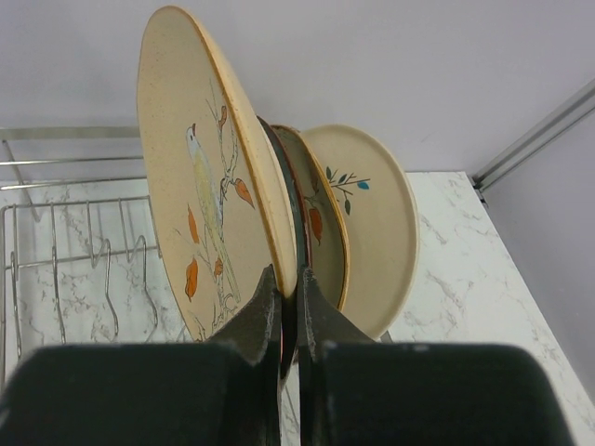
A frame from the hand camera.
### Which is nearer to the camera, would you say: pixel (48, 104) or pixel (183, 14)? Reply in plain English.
Comparing pixel (48, 104) with pixel (183, 14), the nearer to the camera is pixel (183, 14).

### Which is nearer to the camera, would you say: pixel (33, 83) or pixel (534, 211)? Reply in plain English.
Comparing pixel (33, 83) with pixel (534, 211), the nearer to the camera is pixel (33, 83).

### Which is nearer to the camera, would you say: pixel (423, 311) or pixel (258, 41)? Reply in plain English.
Comparing pixel (423, 311) with pixel (258, 41), the nearer to the camera is pixel (258, 41).

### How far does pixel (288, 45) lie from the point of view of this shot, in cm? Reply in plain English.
Along the camera's viewing axis, pixel (288, 45) is 32.1 cm out.

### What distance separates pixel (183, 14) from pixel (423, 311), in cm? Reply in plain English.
A string stretched from pixel (183, 14) to pixel (423, 311) would measure 44.0 cm.

